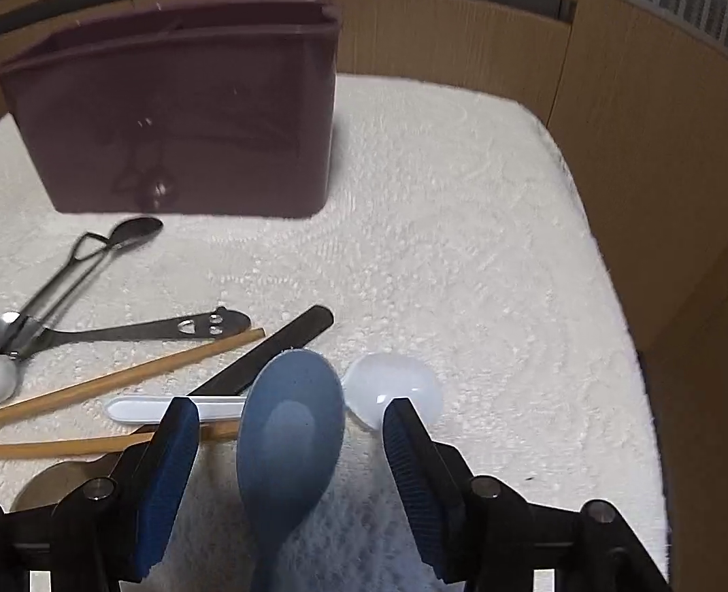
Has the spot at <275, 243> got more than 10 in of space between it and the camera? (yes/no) no
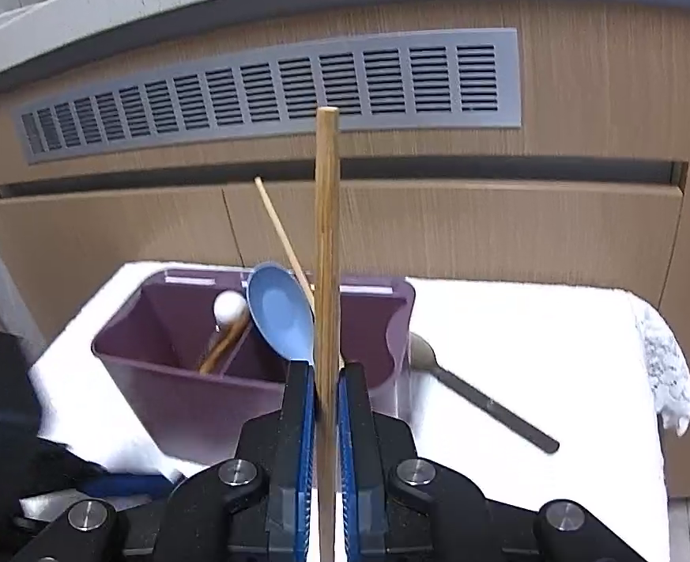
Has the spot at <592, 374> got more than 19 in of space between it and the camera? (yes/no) no
